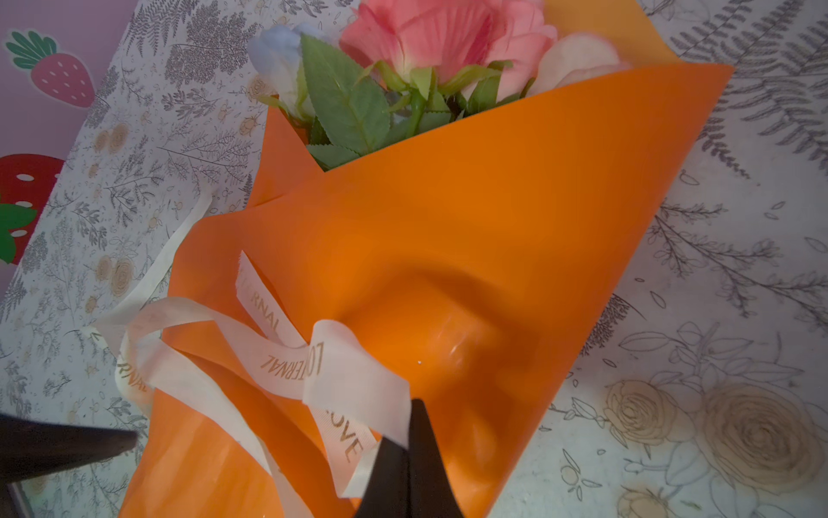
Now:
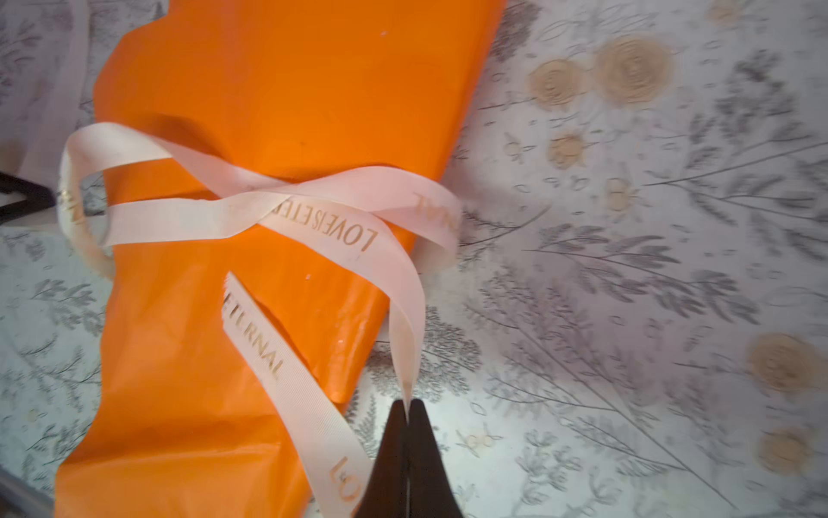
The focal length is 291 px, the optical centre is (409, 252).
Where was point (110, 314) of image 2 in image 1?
[144, 497]
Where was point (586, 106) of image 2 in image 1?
[679, 462]
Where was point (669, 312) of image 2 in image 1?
out of view
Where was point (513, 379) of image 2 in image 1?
out of view
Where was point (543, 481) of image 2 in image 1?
out of view
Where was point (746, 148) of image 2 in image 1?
out of view
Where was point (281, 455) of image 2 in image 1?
out of view
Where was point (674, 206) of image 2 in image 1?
out of view
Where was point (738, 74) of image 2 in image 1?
out of view
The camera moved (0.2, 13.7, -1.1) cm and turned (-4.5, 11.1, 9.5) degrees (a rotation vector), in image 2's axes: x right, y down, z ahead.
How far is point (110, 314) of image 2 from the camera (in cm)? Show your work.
In image 1: (144, 497)
Lens distortion: small, but non-square pixels can throw off triangulation
Estimated depth ≈ 18.7 cm
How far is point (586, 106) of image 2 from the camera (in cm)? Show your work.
In image 1: (679, 462)
Lens distortion: small, but non-square pixels can throw off triangulation
Estimated depth ≈ 16.9 cm
